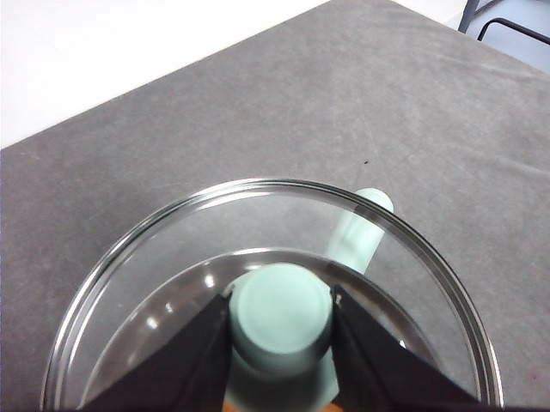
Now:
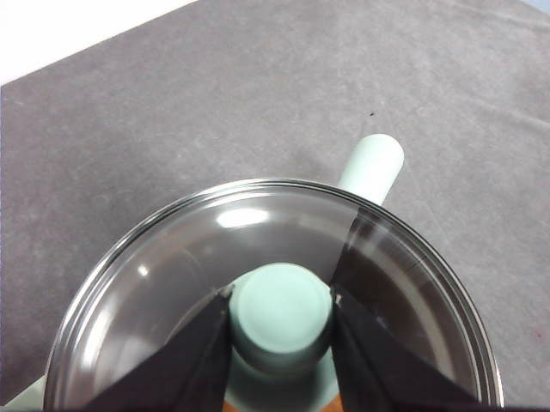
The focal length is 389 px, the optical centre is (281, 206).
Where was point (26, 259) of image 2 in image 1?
[38, 308]
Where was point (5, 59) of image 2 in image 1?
[23, 117]
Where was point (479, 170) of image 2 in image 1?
[469, 214]
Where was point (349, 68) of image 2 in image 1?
[344, 119]
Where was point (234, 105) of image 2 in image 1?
[236, 155]
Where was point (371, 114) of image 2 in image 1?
[365, 162]
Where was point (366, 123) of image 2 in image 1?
[361, 170]
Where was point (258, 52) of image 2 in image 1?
[258, 106]
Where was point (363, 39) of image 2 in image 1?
[356, 92]
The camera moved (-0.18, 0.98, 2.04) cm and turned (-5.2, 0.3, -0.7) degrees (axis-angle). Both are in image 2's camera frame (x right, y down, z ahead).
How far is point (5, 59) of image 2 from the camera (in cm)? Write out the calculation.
In image 1: (23, 117)
Lens distortion: small
Corrected for the turn = (23, 117) rotated by (5.2, -0.3, 0.7) degrees = (15, 75)
Parallax in y = 75 - 59 = 16 px
Pixels from centre = 75 - 206 = -131 px
Depth = (focal length * move down - pixels from centre * move ahead) / parallax = (389 * 0.98 - (-131) * 2.04) / 16 = (381.22 - (-267.24)) / 16 = 648.46 / 16 = 40.5 cm
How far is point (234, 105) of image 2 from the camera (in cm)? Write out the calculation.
In image 1: (236, 155)
Lens distortion: small
Corrected for the turn = (236, 155) rotated by (5.2, -0.3, 0.7) degrees = (234, 118)
Parallax in y = 118 - 105 = 13 px
Pixels from centre = 118 - 206 = -88 px
Depth = (focal length * move down - pixels from centre * move ahead) / parallax = (389 * 0.98 - (-88) * 2.04) / 13 = (381.22 - (-179.52)) / 13 = 560.74 / 13 = 43.1 cm
